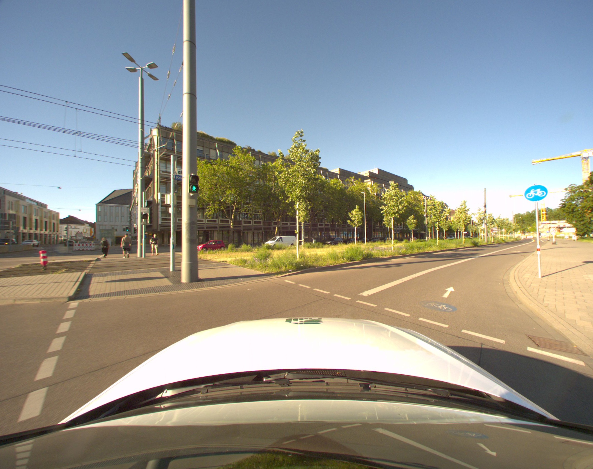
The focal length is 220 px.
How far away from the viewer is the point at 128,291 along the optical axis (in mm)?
5587

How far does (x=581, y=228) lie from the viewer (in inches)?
2134

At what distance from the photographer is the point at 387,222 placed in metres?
39.2

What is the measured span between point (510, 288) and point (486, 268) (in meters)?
4.87

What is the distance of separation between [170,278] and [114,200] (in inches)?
3549

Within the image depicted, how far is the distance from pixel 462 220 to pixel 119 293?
37073 millimetres

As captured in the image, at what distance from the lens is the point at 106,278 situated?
23.2 feet

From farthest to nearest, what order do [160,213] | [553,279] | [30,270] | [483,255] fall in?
[160,213] > [483,255] > [30,270] > [553,279]

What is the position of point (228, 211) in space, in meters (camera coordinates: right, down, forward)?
(-14.98, -4.42, 45.91)

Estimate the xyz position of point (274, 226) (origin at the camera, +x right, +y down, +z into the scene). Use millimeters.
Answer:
(-6109, -1481, 51974)

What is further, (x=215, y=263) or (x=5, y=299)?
(x=215, y=263)

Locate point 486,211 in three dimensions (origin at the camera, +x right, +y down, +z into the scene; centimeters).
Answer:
(3352, -381, 4005)

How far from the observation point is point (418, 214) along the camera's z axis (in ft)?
234

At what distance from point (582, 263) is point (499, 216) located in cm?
5113

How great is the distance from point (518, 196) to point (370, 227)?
70.7 meters

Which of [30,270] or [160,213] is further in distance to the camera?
[160,213]

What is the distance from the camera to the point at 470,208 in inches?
1185

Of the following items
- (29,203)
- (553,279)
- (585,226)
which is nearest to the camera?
(553,279)

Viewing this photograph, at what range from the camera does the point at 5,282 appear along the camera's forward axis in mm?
6098

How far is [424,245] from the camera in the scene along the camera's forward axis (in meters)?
23.1

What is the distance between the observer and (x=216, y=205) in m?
39.5

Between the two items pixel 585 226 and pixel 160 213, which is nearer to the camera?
pixel 160 213

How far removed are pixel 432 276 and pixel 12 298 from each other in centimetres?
1158
